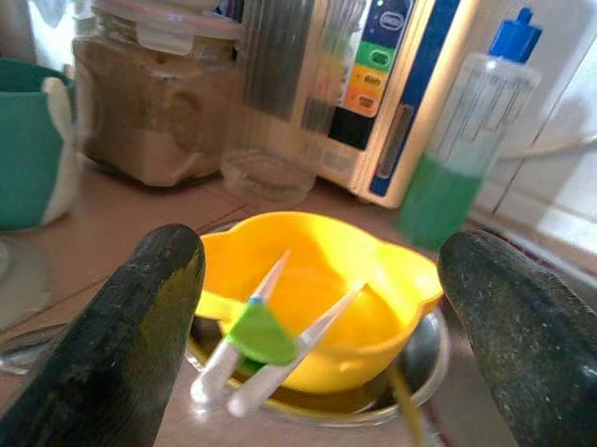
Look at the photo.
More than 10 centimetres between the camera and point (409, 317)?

Yes.

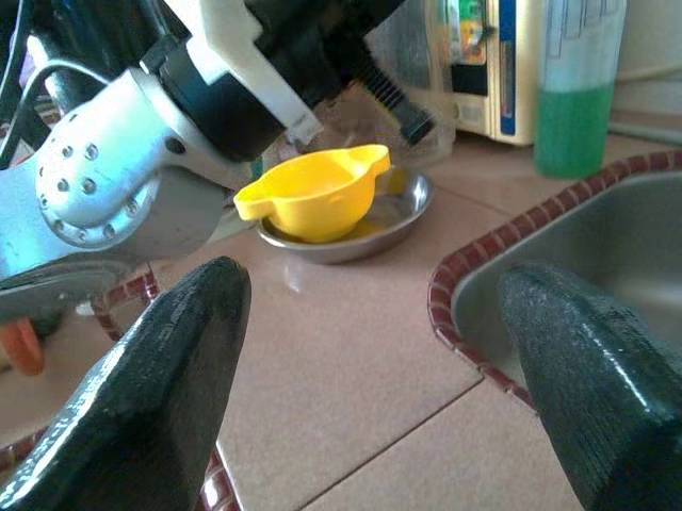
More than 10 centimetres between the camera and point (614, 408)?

No.

